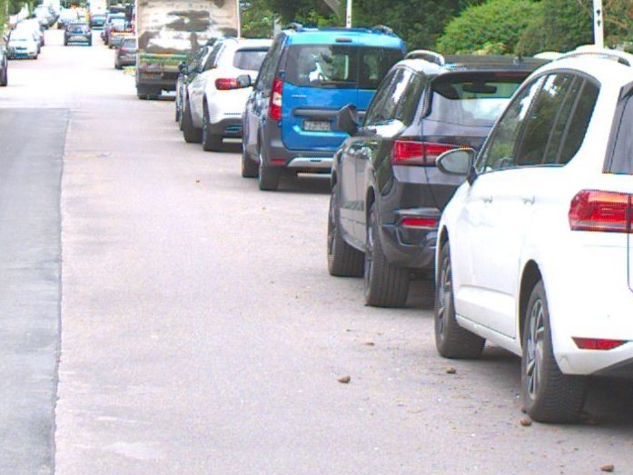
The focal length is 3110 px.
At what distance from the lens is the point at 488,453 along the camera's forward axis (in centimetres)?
1278

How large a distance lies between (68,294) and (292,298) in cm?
145

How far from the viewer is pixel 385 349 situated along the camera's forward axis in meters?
17.0

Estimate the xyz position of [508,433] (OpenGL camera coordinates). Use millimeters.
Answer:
(819, -834, -13464)

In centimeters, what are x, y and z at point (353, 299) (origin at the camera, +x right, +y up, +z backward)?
(24, -40, -2028)

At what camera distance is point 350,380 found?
15341 millimetres

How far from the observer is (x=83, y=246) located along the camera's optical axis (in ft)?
80.3

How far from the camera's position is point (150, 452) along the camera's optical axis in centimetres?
1224

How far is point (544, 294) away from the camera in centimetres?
1420

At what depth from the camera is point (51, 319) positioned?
704 inches

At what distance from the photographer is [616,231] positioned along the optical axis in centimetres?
1322

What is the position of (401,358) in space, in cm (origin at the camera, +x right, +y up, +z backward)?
(45, -63, -1661)

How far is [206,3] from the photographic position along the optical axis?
75739mm
